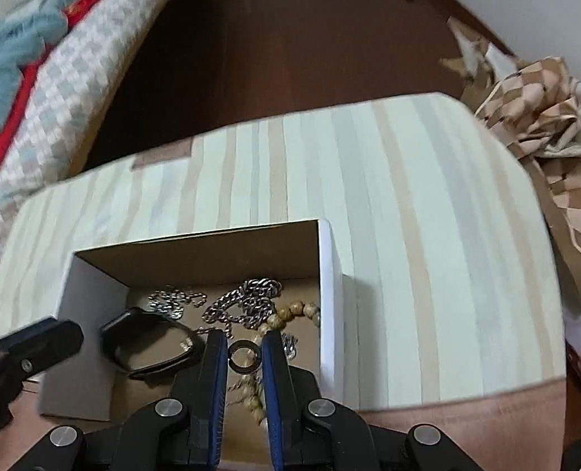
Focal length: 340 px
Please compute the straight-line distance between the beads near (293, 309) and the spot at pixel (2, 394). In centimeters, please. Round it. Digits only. 17
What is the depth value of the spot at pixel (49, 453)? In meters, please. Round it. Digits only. 0.05
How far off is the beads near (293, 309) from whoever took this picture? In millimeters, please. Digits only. 217
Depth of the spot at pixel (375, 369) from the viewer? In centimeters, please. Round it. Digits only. 19
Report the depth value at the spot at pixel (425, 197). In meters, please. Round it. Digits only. 0.24
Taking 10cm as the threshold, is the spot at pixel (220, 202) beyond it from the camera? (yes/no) Yes
